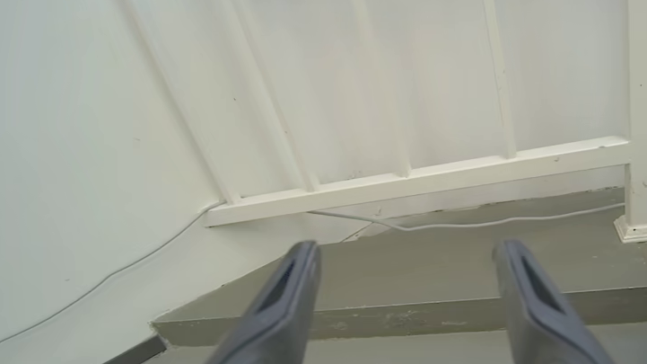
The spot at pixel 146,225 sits 91.3 cm from the camera.
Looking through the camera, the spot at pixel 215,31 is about 88.5 cm away.
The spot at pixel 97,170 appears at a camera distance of 86.0 cm.
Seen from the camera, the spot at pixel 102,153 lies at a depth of 85.8 cm.
